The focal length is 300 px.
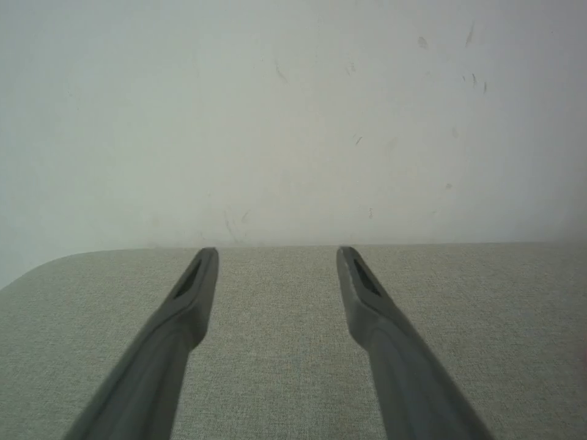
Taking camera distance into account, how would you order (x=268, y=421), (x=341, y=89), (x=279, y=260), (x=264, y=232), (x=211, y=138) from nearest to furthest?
(x=268, y=421), (x=279, y=260), (x=341, y=89), (x=211, y=138), (x=264, y=232)

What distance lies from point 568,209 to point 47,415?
74.0cm

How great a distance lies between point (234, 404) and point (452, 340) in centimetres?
17.8

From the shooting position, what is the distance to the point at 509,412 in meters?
0.194

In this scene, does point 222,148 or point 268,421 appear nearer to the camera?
point 268,421

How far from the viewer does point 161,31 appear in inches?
16.59

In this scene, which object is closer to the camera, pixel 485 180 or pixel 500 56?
pixel 500 56

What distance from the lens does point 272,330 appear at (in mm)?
269

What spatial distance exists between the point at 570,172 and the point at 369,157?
13.03 inches

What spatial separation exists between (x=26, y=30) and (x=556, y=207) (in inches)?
35.64

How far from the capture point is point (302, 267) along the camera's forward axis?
370mm

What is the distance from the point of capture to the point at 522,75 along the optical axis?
0.421 m

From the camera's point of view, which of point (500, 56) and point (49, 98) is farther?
point (49, 98)

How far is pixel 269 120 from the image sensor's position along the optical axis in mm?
473

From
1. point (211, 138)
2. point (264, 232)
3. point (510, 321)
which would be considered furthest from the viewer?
point (264, 232)

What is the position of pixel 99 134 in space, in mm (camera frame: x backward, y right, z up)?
(-497, -330, 146)

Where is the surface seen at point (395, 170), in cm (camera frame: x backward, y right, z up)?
(-50.0, 16.9, 8.2)

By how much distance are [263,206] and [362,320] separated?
47.6cm

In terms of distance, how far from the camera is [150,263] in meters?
0.410

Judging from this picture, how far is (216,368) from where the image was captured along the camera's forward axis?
23.7 cm

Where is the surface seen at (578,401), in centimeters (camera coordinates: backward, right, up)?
(-19.6, 19.0, -12.1)

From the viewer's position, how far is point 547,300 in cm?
28.8

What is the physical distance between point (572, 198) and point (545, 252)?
0.217 m
